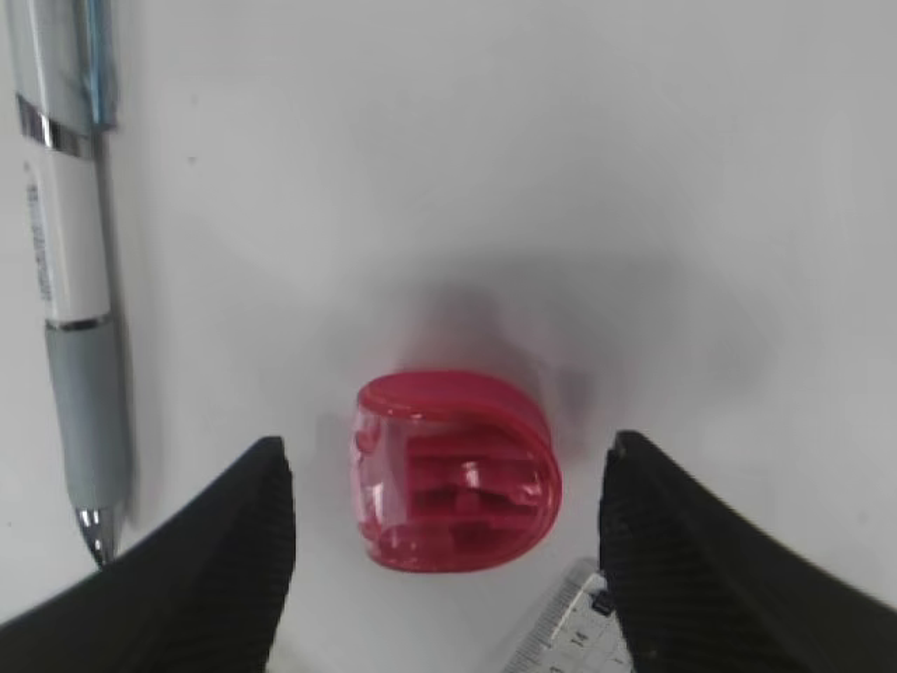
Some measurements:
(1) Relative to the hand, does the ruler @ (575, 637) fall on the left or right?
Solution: right
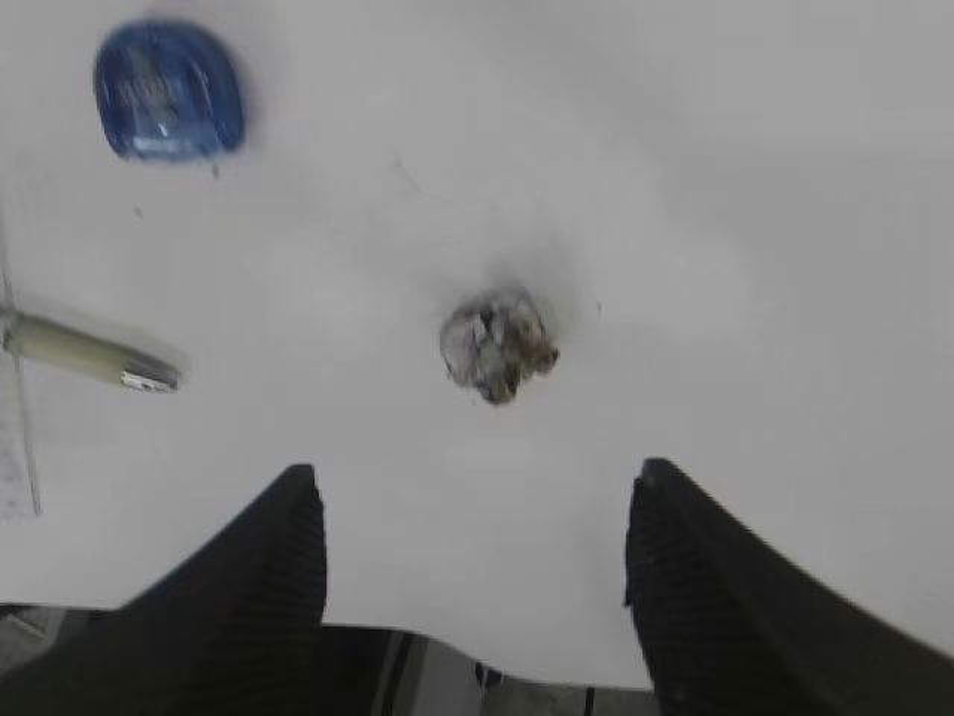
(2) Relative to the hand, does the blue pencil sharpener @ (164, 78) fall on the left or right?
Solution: left
